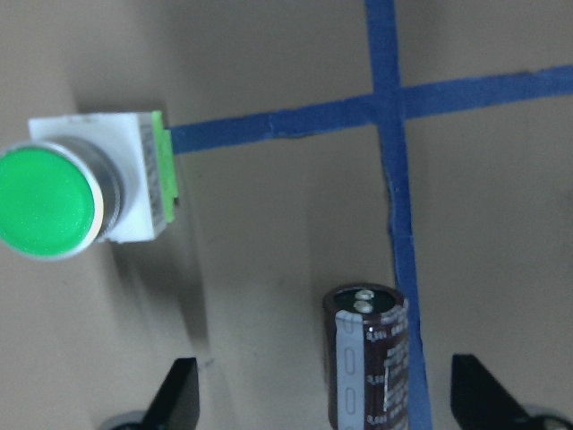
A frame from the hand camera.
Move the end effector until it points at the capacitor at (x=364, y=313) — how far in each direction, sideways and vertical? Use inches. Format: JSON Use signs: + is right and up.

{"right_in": 0.5, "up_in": 1.1}

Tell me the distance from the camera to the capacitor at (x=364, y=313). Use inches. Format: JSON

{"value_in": 5.5}

